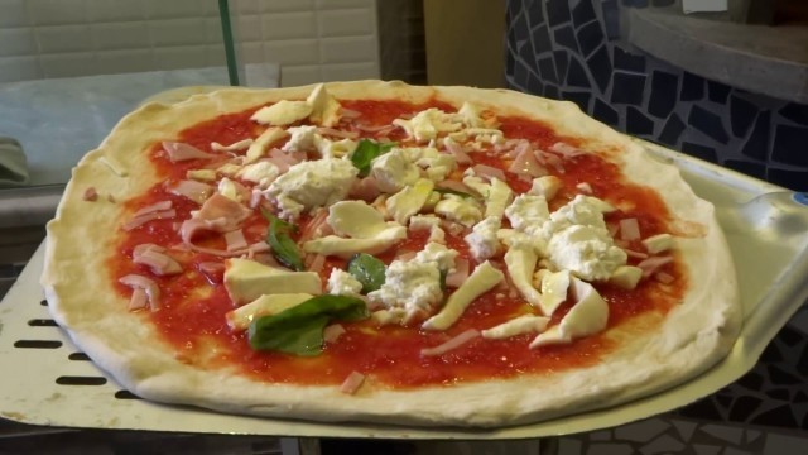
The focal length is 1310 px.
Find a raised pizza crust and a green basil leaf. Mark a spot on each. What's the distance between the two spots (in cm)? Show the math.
Raised pizza crust: at (370, 405), depth ≈ 54.1 cm
Green basil leaf: at (304, 324), depth ≈ 58.3 cm
Difference in the image plane ≈ 4.3 cm
Depth difference = 58.3 − 54.1 = 4.2 cm
Distance = √(difference in the image plane² + depth difference²) = √(4.3² + 4.2²) = 6.0 cm
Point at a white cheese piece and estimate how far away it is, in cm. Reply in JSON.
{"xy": [265, 281], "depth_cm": 59.9}
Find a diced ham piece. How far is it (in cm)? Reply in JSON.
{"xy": [452, 343], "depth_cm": 58.1}
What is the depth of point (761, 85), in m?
0.84
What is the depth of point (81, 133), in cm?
79.6
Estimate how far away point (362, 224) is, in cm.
65.9
